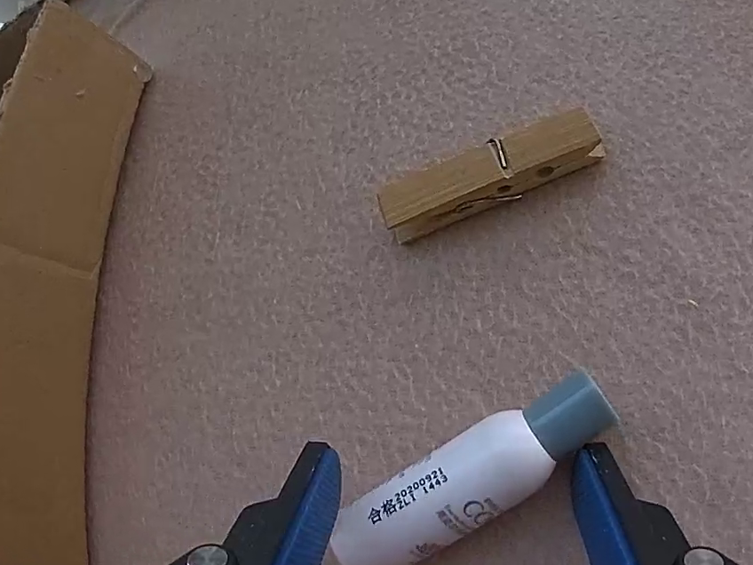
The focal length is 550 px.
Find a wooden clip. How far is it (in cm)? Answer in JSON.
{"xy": [551, 147], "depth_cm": 12.9}
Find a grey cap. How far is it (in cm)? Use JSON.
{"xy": [572, 411], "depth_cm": 11.3}
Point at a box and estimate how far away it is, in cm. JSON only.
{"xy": [4, 199], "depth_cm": 13.2}
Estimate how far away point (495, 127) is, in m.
0.15
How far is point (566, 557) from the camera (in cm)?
12.1
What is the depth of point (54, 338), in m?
0.16
